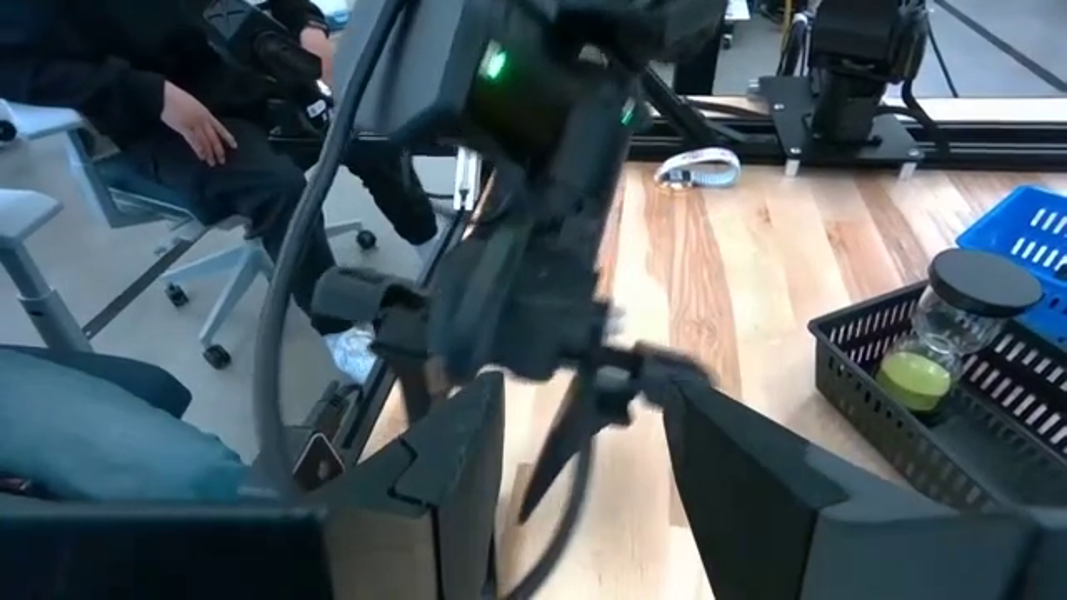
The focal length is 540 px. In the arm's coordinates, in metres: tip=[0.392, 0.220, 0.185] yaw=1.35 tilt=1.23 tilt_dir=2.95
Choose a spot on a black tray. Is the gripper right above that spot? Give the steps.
Black tray: pixel (994, 455)
Spot straight below the gripper: below the image
Gap right in the image ≈ 0.234 m
Gap up in the image ≈ 0.108 m
Image right, in the arm's axes = (cos(yaw), sin(yaw)) = (cos(1.35), sin(1.35)) = (0.219, 0.976)
Image up, in the arm's axes = (-sin(yaw), cos(yaw)) = (-0.976, 0.219)
Move = gap right × image right + gap up × image up = 0.234 × (0.219, 0.976) + 0.108 × (-0.976, 0.219) = (-0.054, 0.252) m
Target = tip + move = (0.392, 0.220) + (-0.054, 0.252) = (0.338, 0.472) m
Distance to move = √((-0.054)² + 0.252²) = 0.258 m
Lined up (within 0.02 m)? 0.258 ≥ 0.02, so no
